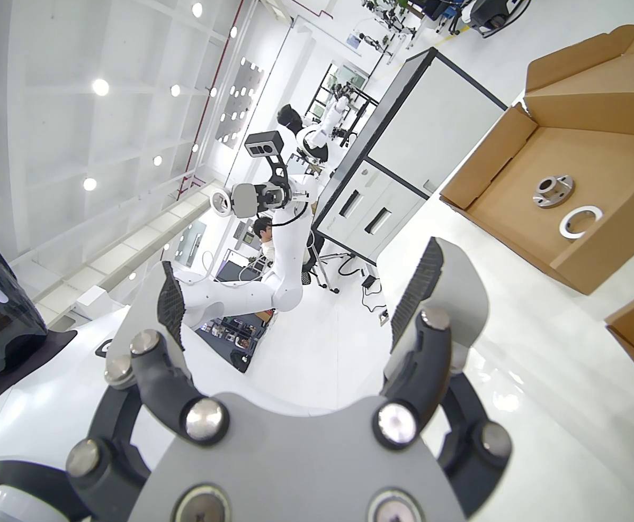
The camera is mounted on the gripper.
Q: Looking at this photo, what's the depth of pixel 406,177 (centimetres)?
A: 92.9 centimetres
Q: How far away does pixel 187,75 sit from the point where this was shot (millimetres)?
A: 4535 millimetres
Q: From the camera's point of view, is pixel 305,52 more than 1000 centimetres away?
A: no
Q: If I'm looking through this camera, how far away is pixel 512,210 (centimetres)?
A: 43.8 centimetres
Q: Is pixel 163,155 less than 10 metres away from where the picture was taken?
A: yes
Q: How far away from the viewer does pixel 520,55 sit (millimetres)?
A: 1806 millimetres
